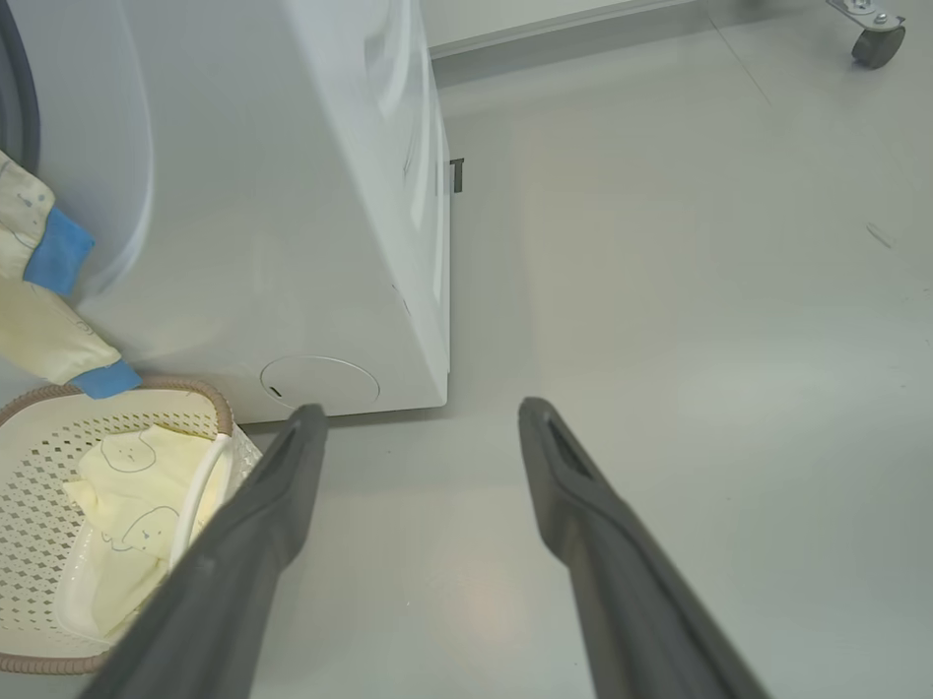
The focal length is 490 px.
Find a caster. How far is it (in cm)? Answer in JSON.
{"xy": [878, 45], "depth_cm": 64.8}
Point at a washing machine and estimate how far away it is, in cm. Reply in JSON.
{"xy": [221, 124], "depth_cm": 25.6}
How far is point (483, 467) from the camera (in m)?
0.495
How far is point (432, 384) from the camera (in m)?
0.469
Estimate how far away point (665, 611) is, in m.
0.067
